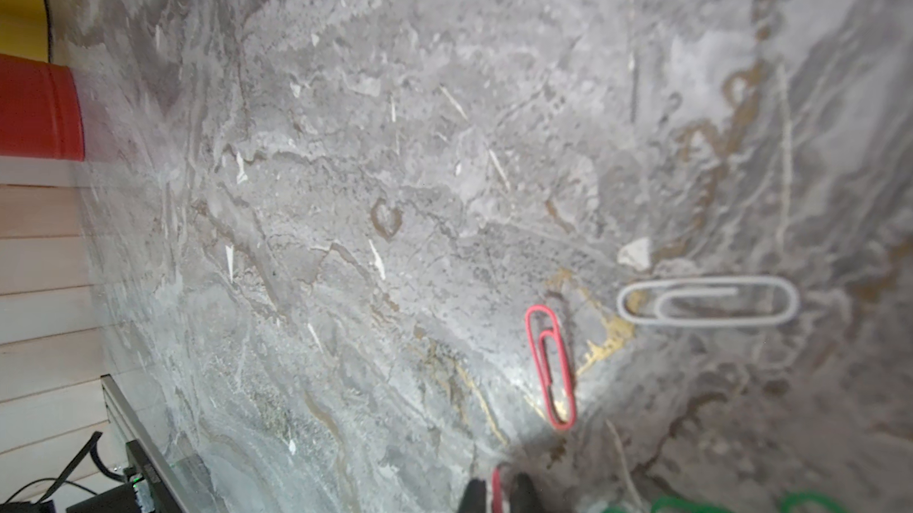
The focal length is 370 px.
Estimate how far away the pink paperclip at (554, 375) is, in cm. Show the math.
Actual span ≈ 2.8 cm
Edges: (537, 305), (568, 429)
Span in pixels = √((568 − 537)² + (429 − 305)²) = 128 px
Depth = focal length × actual span / span in pixels = 370 × 2.8 / 128 = 8.1 cm
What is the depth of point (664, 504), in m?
0.076
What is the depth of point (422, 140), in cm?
10.2
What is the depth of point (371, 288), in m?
0.126
